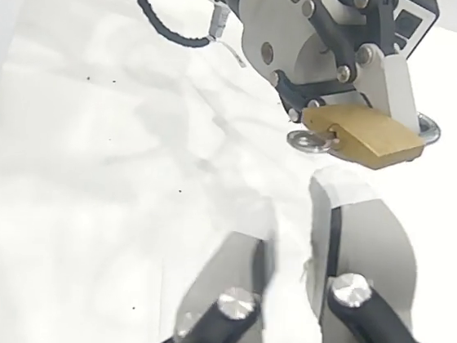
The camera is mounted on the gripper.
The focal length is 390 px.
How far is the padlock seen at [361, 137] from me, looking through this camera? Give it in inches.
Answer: about 6.3 inches
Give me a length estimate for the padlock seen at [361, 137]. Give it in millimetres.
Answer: about 53 millimetres
